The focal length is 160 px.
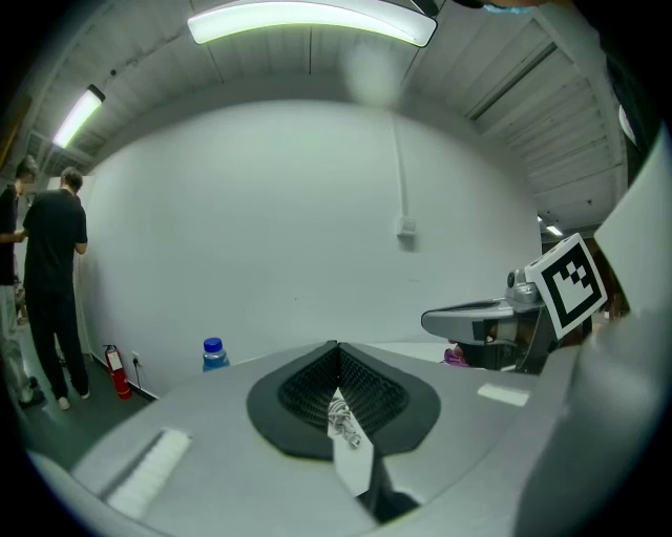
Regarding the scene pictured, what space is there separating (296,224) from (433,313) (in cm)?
68.8

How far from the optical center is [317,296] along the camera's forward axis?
0.726m

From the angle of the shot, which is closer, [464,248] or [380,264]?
[380,264]

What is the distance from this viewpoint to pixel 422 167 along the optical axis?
840 millimetres

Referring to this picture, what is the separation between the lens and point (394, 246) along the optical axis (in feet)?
2.580

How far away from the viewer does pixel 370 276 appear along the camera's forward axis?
2.501ft

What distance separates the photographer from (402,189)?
0.807 meters

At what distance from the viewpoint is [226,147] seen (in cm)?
68.9

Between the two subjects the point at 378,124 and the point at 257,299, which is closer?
the point at 257,299

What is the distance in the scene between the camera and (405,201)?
0.808 m

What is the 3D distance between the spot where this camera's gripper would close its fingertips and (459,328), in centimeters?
12.0

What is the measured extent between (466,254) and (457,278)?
7.32 inches

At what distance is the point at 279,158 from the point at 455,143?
4.403 feet

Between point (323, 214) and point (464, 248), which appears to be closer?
point (323, 214)

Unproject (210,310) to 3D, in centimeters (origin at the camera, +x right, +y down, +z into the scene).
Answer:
(-63.4, 22.7, 65.9)

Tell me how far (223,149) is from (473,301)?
6.038 feet

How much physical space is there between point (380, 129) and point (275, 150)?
0.671 meters

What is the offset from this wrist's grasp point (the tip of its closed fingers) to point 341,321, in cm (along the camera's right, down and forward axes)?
(1.7, 21.3, 62.5)

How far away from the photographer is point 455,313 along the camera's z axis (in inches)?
5.45

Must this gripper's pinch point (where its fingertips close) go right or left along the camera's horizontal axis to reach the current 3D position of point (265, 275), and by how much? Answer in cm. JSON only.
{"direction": "left", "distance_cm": 34.1}

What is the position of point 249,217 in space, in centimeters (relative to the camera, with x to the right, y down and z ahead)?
(-42.6, -23.8, 70.0)

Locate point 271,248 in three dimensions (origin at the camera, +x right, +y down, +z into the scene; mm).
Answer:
(-305, -85, 709)

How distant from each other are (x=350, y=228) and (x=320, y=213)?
0.525 ft

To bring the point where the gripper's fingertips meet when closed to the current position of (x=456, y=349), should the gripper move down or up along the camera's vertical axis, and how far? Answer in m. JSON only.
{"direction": "down", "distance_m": 0.054}

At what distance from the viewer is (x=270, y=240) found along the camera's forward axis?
0.709m
